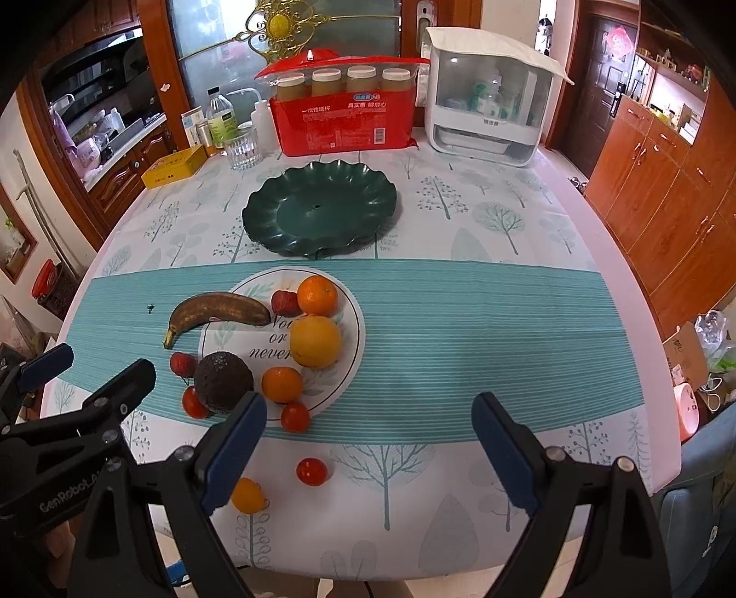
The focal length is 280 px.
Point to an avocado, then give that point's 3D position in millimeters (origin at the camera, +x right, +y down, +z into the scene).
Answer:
(223,382), at (-135, 61, 230)

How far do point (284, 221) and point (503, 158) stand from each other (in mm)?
496

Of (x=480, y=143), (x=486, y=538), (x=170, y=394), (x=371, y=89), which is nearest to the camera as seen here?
(x=486, y=538)

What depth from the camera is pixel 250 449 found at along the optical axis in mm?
93

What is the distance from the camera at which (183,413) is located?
25.7cm

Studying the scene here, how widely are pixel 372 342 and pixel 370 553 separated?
0.221 m

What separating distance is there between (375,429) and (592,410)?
0.865 ft

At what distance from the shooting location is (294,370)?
0.261 metres

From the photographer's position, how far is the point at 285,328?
12.30 inches

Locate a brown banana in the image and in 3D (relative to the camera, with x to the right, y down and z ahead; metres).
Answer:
(215, 313), at (-0.180, -0.004, 0.296)

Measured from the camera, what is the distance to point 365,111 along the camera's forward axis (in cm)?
44.6

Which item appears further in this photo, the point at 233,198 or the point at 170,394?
the point at 233,198

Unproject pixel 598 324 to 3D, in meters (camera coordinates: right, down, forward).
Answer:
(0.329, 0.011, 0.305)

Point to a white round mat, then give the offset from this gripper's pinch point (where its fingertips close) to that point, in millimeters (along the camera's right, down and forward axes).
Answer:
(258, 340), offset (-129, -9, 176)

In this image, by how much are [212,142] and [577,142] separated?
3175mm

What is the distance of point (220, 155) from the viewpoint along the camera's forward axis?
0.591 m

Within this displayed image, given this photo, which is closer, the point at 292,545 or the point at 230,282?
the point at 292,545

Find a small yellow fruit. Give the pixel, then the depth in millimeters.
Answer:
(248, 495), 197 millimeters

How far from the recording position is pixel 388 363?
0.290 metres

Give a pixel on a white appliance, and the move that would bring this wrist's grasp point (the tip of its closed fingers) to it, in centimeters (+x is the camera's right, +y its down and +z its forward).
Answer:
(487, 92), offset (23.6, -48.6, 26.4)

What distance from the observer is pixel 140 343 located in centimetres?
30.2

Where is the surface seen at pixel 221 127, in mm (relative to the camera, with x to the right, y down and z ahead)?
(-370, -474, 513)

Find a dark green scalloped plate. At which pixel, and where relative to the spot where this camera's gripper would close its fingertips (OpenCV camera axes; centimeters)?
[321, 207], offset (-7.6, -21.0, 28.9)
